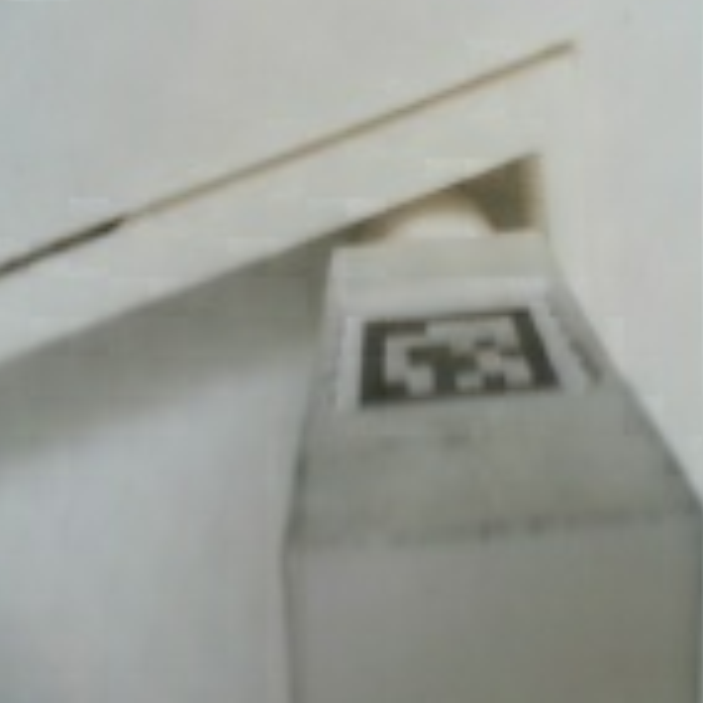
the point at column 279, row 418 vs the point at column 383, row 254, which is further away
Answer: the point at column 279, row 418
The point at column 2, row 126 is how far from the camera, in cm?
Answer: 12.0 cm
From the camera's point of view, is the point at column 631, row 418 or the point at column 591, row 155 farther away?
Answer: the point at column 591, row 155
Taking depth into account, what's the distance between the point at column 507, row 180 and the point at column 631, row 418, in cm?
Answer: 6.1 cm
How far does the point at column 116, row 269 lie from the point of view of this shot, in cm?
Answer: 12.4 cm
